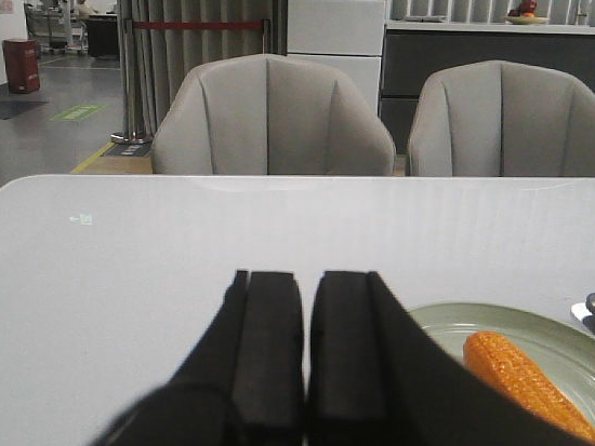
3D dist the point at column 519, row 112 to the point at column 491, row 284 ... 0.754 m.
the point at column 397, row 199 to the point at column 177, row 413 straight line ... 0.742 m.
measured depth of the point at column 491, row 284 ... 0.553 m.
